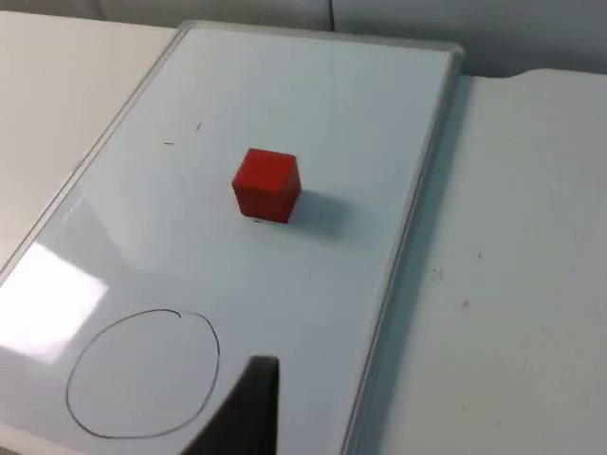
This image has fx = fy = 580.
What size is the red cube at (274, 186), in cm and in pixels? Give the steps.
Actual span ≈ 7.2 cm
Endpoints: (233, 179), (300, 191)
Span in the image = √((300 − 233)² + (191 − 179)²) = 68 px
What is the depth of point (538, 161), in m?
0.594
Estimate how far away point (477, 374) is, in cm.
47.0
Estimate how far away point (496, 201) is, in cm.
57.2
